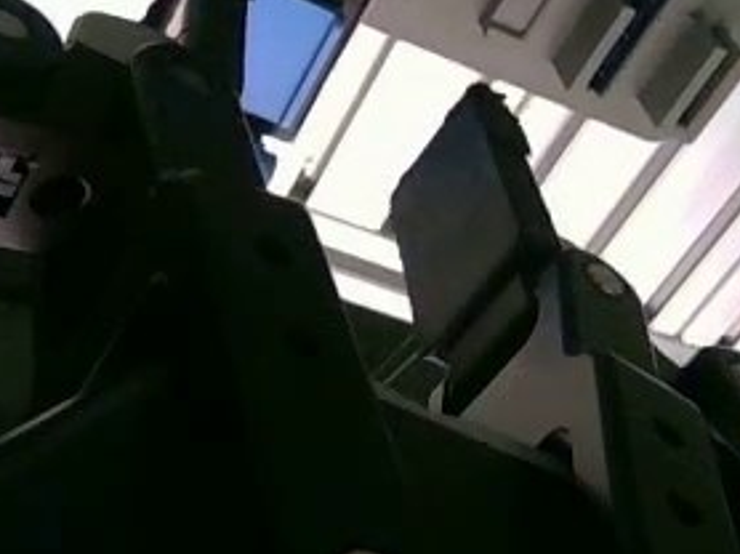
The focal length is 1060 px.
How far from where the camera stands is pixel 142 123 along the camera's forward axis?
4.10 inches

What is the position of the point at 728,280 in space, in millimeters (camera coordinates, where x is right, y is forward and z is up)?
(147, 454, 0)

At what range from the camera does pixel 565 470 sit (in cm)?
10.0

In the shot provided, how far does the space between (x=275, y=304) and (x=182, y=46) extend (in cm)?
4.6

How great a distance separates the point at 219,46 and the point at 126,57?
14 millimetres

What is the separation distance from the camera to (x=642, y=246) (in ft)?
1.437

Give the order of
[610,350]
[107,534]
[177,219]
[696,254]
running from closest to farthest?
[107,534] < [177,219] < [610,350] < [696,254]

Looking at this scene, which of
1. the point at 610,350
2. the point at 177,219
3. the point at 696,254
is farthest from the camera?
the point at 696,254

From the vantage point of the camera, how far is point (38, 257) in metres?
0.109

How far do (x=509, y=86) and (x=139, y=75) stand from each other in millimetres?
289

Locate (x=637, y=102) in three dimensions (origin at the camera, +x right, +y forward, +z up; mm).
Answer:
(95, 384, 63)

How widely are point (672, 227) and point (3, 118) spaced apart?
367mm

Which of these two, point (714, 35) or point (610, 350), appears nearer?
point (610, 350)

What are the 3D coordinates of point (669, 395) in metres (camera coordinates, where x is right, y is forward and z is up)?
(0.029, 0.107, -0.011)

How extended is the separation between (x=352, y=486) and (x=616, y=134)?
13.71 inches

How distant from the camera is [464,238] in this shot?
141 millimetres

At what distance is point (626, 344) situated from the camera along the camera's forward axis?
119mm

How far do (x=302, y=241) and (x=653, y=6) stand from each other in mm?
270

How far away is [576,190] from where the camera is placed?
418 millimetres

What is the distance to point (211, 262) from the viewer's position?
0.286ft

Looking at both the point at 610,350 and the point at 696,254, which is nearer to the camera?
the point at 610,350

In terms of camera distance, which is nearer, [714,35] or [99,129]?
[99,129]

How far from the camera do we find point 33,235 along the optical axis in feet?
0.355
